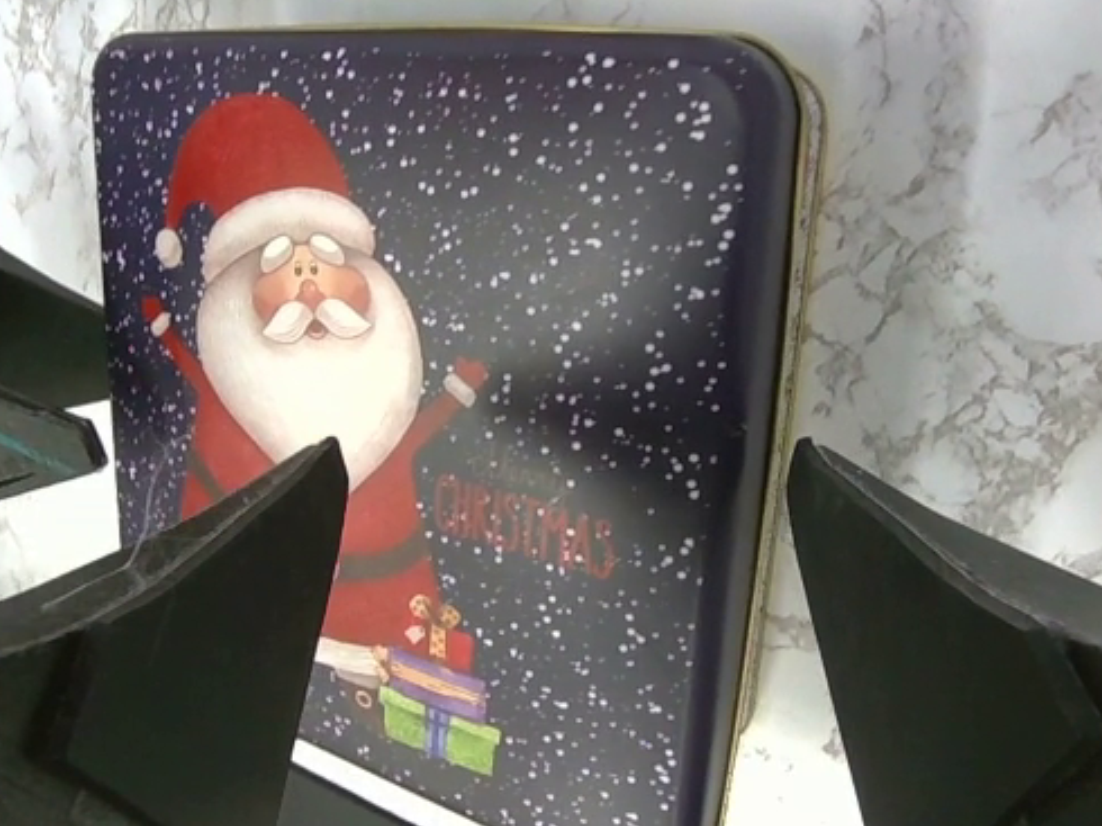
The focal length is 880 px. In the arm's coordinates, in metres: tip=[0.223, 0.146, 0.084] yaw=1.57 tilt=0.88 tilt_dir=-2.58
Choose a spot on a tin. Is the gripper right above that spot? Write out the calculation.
Tin: pixel (500, 259)
Spot straight below the gripper: (603, 450)
Offset right in the picture ≈ -0.020 m
Offset up in the picture ≈ 0.034 m
Picture right, in the arm's axes = (cos(yaw), sin(yaw)) = (cos(1.57), sin(1.57)) = (0.001, 1.000)
Picture up, in the arm's axes = (-sin(yaw), cos(yaw)) = (-1.000, 0.001)
Move = offset right · picture right + offset up · picture up = -0.020 · (0.001, 1.000) + 0.034 · (-1.000, 0.001) = (-0.034, -0.020) m
New position = tip + move = (0.223, 0.146) + (-0.034, -0.020) = (0.189, 0.126) m
Distance to move = √((-0.034)² + (-0.020)²) = 0.039 m
Lined up (within 0.02 m)? 0.039 ≥ 0.02, so no
